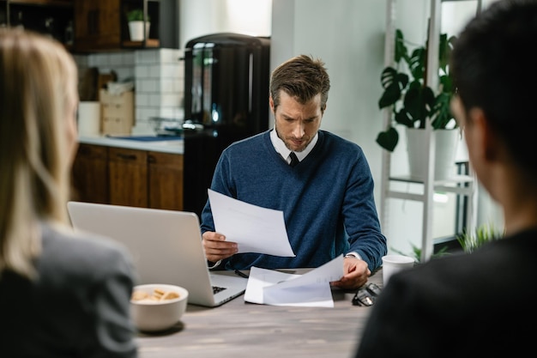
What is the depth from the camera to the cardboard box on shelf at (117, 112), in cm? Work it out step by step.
Opposite edges: (123, 92), (123, 135)
Actual span parallel to the image plane ≈ 35.8 cm
Span in the image = 135 − 92 = 43 px
Focal length ≈ 650 px
Depth = focal length × actual span ÷ span in the image = 650 × 35.8 ÷ 43 = 541.2 cm
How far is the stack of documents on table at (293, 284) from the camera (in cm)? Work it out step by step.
Opposite edges: (249, 274), (343, 274)
Actual span parallel to the image plane ≈ 22.4 cm
Span in the image = 343 − 249 = 94 px
Depth = focal length × actual span ÷ span in the image = 650 × 22.4 ÷ 94 = 154.9 cm
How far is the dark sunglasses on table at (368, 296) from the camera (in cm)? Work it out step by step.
Opposite edges: (373, 283), (360, 306)
Actual span parallel to the image plane ≈ 6.2 cm
Span in the image = √((373 − 360)² + (306 − 283)²) = 26 px
Depth = focal length × actual span ÷ span in the image = 650 × 6.2 ÷ 26 = 155.0 cm
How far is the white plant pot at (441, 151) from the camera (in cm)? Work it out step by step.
Opposite edges: (423, 128), (423, 181)
Actual span parallel to the image plane ≈ 28.3 cm
Span in the image = 181 − 128 = 53 px
Depth = focal length × actual span ÷ span in the image = 650 × 28.3 ÷ 53 = 347.1 cm
